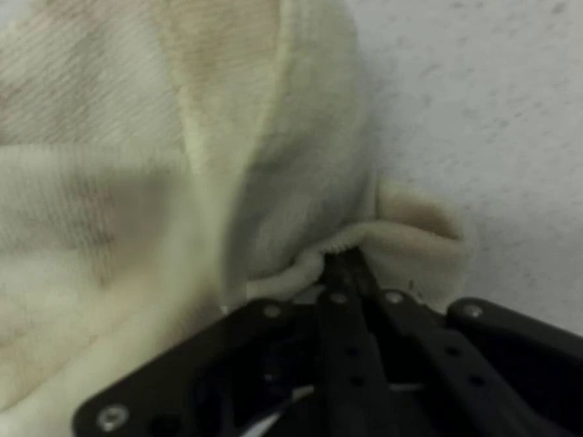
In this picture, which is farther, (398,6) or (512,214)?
(512,214)

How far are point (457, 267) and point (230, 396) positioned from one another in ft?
0.310

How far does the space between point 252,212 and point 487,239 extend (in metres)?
0.105

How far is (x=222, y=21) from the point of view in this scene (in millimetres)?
135

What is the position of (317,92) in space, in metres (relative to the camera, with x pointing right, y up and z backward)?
(0.007, 0.038, -0.144)

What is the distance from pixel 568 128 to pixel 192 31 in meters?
0.142

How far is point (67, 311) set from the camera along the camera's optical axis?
6.02 inches

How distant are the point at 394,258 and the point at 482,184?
0.167ft

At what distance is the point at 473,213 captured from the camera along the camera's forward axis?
19.2 cm

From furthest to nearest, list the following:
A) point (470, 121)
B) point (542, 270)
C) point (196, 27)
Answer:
point (542, 270) > point (470, 121) > point (196, 27)

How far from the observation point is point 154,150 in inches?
5.59

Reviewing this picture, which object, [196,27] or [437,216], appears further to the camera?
[437,216]

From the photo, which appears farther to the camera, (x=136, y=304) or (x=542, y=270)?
(x=542, y=270)

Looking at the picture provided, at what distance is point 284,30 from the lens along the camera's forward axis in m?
0.136

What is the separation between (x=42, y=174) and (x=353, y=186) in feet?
0.315

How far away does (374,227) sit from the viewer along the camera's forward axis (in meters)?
0.163

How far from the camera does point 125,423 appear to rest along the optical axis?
0.083 m

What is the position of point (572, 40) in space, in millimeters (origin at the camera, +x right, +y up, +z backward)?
(96, 61, -175)

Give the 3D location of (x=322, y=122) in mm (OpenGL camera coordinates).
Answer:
(9, 29, -147)

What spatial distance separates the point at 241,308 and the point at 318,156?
2.14 inches

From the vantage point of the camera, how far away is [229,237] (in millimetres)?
142

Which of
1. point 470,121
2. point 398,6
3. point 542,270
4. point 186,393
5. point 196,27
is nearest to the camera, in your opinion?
point 186,393

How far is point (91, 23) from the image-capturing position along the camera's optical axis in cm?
13.0
